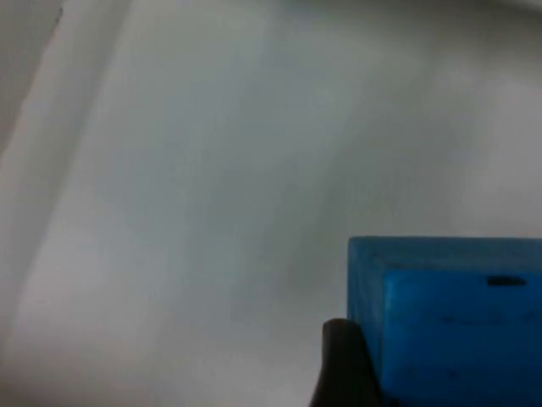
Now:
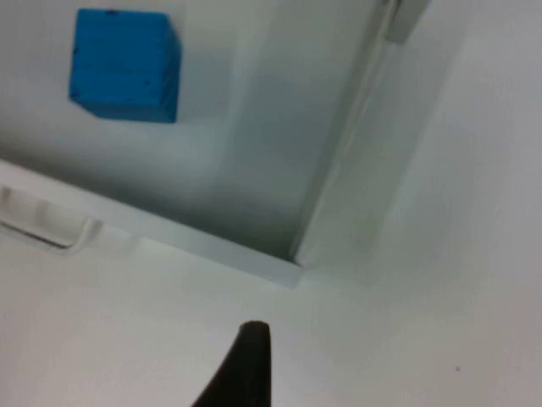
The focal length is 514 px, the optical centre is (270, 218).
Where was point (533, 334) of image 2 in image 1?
out of view
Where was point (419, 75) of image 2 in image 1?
out of view
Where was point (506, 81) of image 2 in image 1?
out of view
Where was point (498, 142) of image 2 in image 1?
out of view
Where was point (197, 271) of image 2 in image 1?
out of view
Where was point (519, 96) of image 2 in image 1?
out of view
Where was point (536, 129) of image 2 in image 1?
out of view
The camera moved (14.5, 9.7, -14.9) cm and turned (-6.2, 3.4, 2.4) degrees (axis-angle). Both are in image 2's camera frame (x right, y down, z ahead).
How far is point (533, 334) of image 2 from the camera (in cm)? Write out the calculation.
Match in image 1: out of view, so can't triangulate
Depth by eye ≈ 32.0 cm
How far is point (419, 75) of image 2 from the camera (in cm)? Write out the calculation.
Match in image 1: out of view, so can't triangulate
Depth by eye ≈ 33.8 cm
